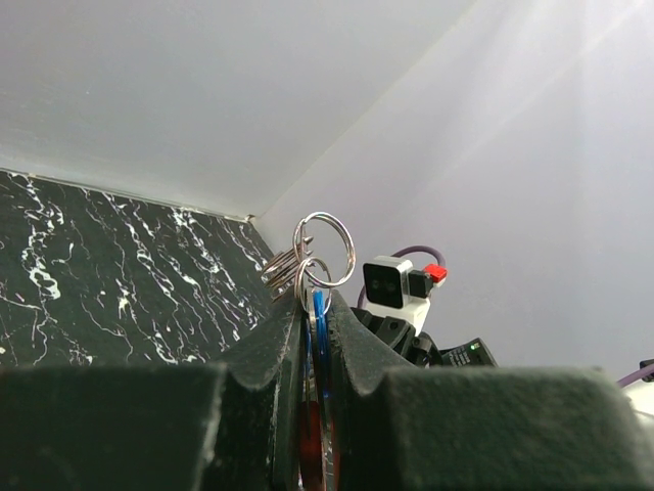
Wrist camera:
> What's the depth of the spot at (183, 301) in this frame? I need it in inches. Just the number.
22.7
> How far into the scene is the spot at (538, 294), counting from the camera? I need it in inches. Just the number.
28.7
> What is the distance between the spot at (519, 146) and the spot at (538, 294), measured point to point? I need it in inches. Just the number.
11.1
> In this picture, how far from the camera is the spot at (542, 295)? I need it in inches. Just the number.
28.6
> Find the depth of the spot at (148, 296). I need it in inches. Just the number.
20.9
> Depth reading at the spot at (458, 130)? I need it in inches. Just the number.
32.3
